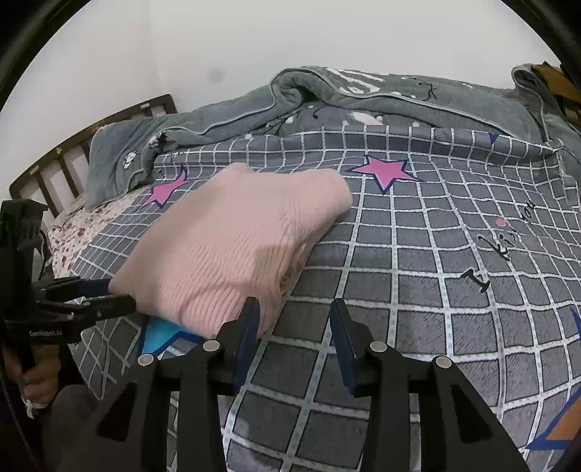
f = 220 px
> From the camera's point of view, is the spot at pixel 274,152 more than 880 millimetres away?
Nope
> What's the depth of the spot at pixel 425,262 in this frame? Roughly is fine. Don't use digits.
One hundred seventy-eight millimetres
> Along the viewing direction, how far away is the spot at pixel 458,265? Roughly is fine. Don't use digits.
One hundred sixty-two millimetres
